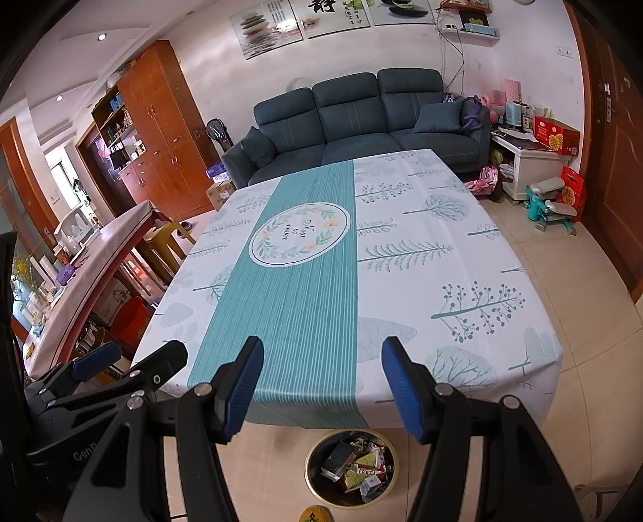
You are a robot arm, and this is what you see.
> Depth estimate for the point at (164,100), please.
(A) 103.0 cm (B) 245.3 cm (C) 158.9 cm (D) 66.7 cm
(C) 158.9 cm
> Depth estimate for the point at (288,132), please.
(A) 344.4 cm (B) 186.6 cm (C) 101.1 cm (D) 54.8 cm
(B) 186.6 cm
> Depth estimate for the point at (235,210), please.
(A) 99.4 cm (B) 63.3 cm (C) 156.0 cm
(B) 63.3 cm
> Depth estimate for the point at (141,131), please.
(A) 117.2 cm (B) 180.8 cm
(B) 180.8 cm
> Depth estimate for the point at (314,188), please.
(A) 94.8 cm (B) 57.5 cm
(B) 57.5 cm
